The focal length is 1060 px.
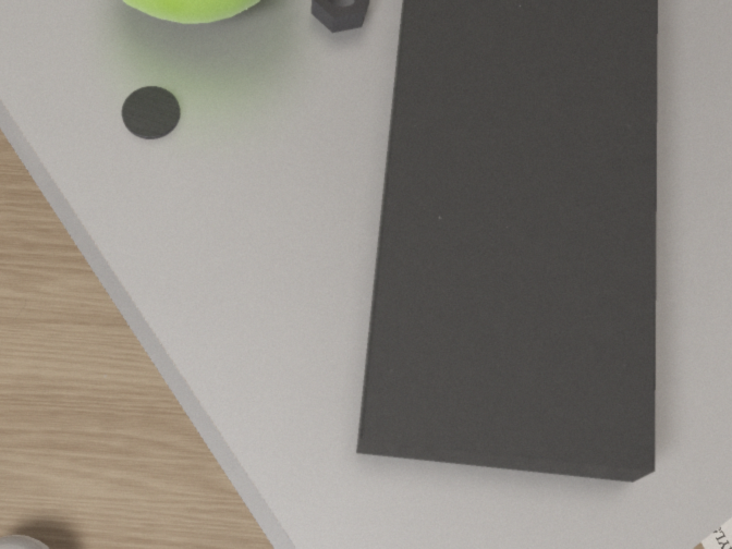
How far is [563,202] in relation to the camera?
1.122 feet

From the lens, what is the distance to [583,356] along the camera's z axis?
1.066ft

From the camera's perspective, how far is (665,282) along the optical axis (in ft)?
1.183

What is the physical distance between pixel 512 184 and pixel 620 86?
54mm

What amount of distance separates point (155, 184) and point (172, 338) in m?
0.055

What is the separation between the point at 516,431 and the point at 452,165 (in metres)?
0.089

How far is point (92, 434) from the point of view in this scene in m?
0.533

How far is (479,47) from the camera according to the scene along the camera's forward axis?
360mm

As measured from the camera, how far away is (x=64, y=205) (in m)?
0.565

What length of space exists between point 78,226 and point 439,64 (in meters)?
0.274

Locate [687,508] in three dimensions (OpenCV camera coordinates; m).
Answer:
(0.102, 0.074, 0.335)

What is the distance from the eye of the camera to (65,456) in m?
0.529

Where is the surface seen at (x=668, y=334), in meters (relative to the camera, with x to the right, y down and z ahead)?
(0.102, 0.020, 0.354)

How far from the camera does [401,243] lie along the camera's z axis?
0.334 m

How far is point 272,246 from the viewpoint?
1.170 feet

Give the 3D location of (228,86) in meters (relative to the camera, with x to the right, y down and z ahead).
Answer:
(-0.049, -0.066, 0.376)
